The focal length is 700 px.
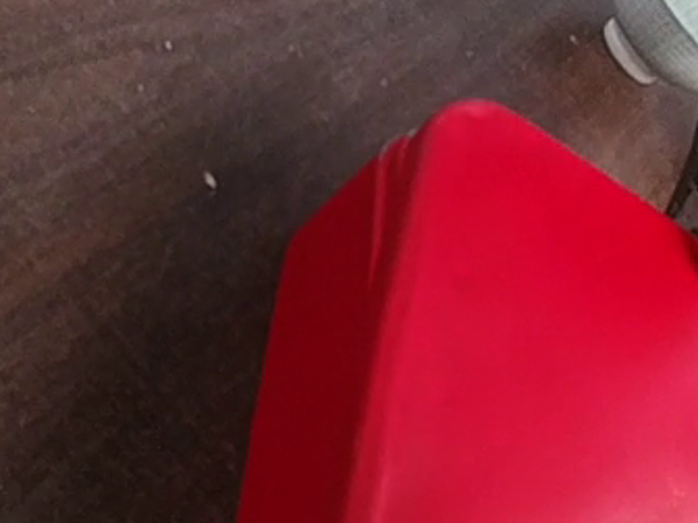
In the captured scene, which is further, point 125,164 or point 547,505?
point 125,164

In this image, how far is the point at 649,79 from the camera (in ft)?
1.34

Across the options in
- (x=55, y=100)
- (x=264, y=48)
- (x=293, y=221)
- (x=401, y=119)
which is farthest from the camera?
(x=401, y=119)

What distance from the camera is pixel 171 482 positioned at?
166 millimetres

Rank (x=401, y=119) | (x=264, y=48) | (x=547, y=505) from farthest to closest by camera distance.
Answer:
(x=401, y=119), (x=264, y=48), (x=547, y=505)

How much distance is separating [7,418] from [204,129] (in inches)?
4.28

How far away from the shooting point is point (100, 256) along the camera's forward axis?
0.596 feet

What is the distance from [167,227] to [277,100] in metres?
0.07

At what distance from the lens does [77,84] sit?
200 millimetres

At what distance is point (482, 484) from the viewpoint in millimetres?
128

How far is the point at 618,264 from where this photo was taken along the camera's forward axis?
0.567 feet

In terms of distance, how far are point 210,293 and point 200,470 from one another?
50mm

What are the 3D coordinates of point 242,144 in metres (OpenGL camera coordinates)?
(-0.035, 0.038, -0.223)

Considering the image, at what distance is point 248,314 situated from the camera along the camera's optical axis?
198 millimetres

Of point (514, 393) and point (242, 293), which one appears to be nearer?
point (514, 393)

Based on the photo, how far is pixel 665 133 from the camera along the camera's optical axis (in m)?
0.40

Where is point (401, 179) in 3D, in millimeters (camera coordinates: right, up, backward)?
(12, 19, -158)

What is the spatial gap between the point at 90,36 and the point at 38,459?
0.13m

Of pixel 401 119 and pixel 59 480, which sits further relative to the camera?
pixel 401 119

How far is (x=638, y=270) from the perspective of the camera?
176mm

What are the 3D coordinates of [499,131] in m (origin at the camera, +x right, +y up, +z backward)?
(0.037, 0.033, -0.171)

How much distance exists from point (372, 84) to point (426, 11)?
0.226 feet

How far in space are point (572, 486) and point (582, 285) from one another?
0.164ft
